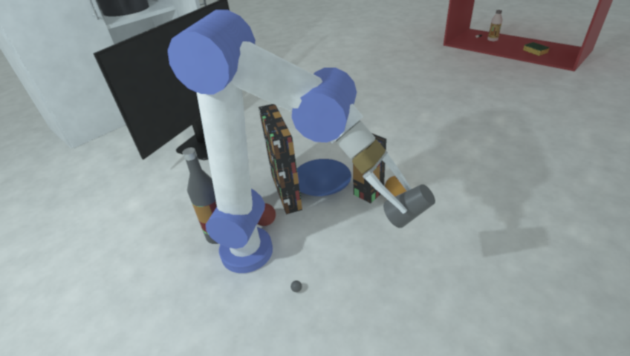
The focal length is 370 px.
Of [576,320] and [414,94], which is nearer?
[576,320]

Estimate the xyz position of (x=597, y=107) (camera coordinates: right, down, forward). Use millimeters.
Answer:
(1124, -279, 1469)

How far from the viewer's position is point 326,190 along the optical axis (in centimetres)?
120.4

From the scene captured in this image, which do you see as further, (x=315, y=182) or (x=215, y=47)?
(x=315, y=182)

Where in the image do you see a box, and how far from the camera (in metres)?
(281, 157), 1.003 metres

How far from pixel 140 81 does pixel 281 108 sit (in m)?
0.65

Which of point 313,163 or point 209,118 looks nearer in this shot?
point 209,118

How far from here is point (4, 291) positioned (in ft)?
3.26

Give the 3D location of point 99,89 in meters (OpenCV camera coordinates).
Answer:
(-0.887, -0.365, 1.519)

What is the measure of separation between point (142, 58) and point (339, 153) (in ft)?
2.36

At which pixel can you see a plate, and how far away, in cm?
[323, 176], 125.9 cm

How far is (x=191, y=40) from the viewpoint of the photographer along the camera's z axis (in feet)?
1.93

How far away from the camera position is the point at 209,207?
97.7 centimetres

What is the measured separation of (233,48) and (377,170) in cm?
59.9

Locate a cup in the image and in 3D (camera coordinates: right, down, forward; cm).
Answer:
[411,203], at (19.2, 5.1, 73.7)

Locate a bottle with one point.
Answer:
(200, 191)

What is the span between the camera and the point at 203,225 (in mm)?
1023

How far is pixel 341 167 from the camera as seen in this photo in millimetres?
1270

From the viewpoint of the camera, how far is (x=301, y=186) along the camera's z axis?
1.22m

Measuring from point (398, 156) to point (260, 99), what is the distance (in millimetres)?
762

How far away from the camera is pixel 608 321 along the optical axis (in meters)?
0.80
